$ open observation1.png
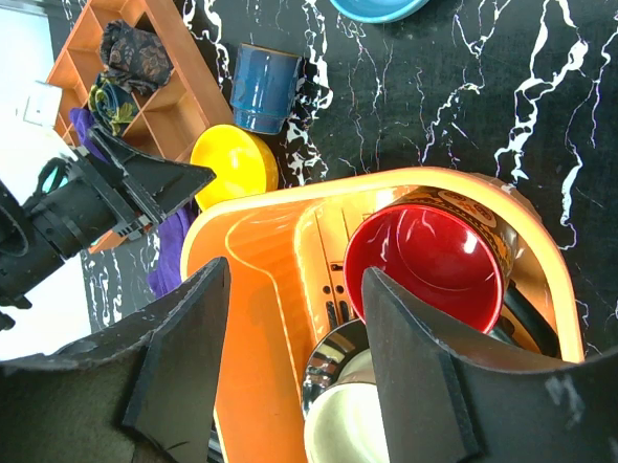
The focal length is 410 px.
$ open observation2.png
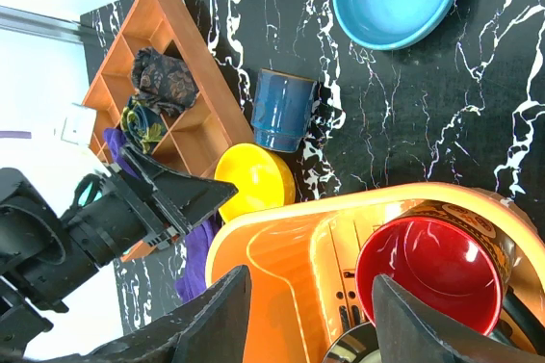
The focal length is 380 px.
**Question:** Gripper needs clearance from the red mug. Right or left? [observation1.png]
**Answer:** left

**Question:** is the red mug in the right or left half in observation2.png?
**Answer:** right

